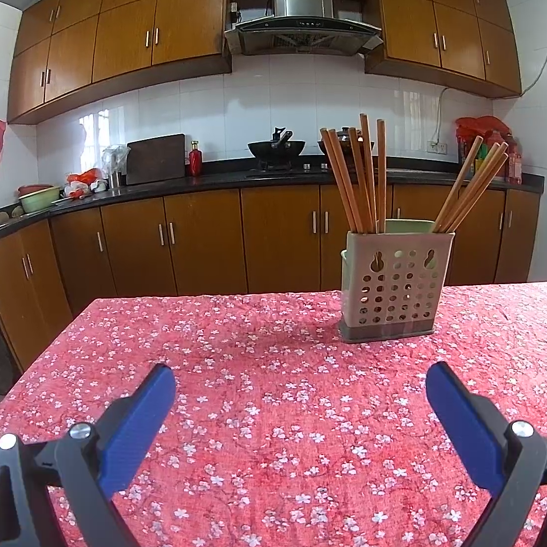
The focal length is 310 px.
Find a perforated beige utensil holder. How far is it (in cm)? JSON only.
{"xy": [392, 273], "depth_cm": 34.8}
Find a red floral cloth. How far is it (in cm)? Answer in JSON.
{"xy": [301, 465], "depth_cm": 21.8}
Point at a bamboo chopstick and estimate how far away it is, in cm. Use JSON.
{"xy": [323, 132], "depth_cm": 24.3}
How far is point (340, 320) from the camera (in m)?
0.41
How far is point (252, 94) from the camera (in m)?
1.68
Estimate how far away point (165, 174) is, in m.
1.74
